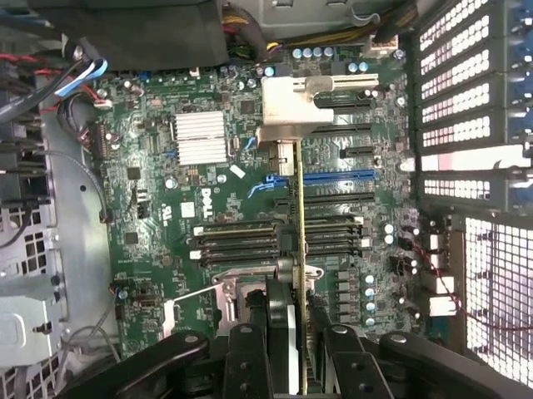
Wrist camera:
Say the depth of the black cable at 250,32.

roughly 0.22 meters

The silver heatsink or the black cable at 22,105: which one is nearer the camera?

the black cable

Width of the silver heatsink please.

roughly 0.04 meters

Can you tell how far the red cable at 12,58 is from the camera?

roughly 0.23 meters

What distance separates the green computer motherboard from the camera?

roughly 0.29 meters

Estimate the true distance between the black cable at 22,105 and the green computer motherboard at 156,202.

roughly 0.12 meters

